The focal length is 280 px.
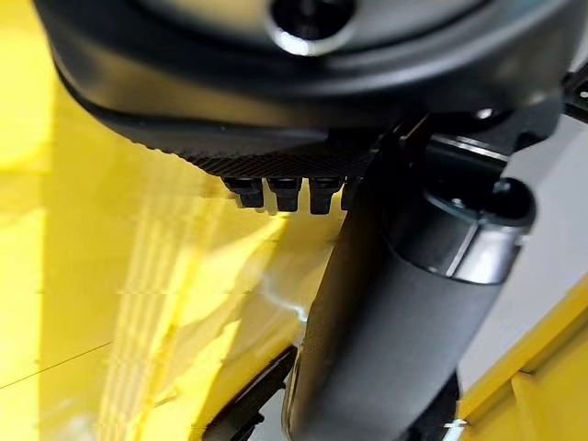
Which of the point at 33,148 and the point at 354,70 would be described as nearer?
the point at 354,70

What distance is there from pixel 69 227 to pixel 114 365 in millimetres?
125

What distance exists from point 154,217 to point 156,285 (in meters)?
0.055

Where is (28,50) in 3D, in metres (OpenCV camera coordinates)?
(-0.096, -0.063, 0.093)

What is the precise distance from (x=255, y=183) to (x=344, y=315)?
7.3cm

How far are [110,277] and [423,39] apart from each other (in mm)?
192

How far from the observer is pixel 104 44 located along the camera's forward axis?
0.047 m

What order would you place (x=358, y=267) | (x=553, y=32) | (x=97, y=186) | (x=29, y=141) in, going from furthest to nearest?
(x=97, y=186) → (x=29, y=141) → (x=358, y=267) → (x=553, y=32)

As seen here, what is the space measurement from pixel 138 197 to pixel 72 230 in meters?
0.033

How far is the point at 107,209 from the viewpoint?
143 mm

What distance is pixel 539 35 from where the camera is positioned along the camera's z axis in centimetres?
3.9

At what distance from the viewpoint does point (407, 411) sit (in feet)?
0.255

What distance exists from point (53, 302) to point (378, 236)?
0.184 metres

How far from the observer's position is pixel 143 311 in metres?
0.195

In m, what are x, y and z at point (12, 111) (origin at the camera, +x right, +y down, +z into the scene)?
(-0.108, -0.044, 0.099)

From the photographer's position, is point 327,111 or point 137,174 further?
point 137,174

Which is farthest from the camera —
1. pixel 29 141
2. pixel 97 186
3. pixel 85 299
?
pixel 85 299

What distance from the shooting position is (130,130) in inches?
2.41

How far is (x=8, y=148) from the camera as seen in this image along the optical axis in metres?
0.105

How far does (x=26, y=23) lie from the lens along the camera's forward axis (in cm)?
8.8

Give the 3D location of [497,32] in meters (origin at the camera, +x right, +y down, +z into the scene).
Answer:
(0.027, -0.029, 0.040)

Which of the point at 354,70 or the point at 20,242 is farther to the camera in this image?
the point at 20,242

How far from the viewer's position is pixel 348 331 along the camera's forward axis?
7.4 cm
